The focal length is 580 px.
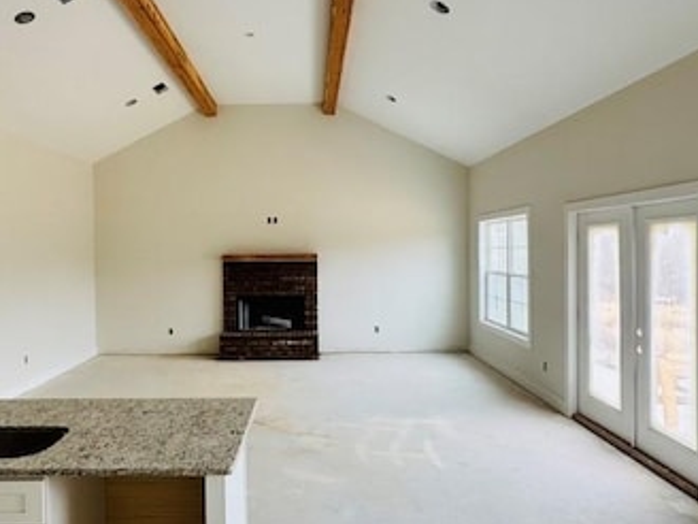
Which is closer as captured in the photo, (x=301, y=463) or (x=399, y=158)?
(x=301, y=463)

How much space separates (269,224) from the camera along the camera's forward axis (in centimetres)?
837

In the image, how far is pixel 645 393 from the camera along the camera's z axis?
430 cm

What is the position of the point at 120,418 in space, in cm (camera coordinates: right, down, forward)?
(-96, 65, 235)

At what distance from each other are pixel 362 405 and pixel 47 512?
3.96 metres

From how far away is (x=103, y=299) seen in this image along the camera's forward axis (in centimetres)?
815

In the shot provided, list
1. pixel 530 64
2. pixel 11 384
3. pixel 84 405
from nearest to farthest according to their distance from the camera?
1. pixel 84 405
2. pixel 530 64
3. pixel 11 384

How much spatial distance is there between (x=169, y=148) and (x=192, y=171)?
475 mm

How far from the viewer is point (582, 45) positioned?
4.04m

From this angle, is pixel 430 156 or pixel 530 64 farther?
pixel 430 156

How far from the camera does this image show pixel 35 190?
6.34m

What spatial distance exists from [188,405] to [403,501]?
63.1 inches

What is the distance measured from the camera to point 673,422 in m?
4.02

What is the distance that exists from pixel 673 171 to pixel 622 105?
2.70ft

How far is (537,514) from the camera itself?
134 inches

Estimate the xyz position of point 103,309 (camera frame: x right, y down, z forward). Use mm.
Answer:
(-3593, 695, 8151)

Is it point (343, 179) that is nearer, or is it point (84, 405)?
point (84, 405)

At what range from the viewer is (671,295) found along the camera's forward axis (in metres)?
3.97

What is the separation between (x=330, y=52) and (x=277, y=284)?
3489mm

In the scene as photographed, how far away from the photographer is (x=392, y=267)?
8538 mm

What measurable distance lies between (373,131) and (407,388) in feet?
12.7

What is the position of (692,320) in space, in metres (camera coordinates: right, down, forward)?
(2.10, 0.36, 3.78)

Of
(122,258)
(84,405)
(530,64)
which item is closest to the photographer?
(84,405)
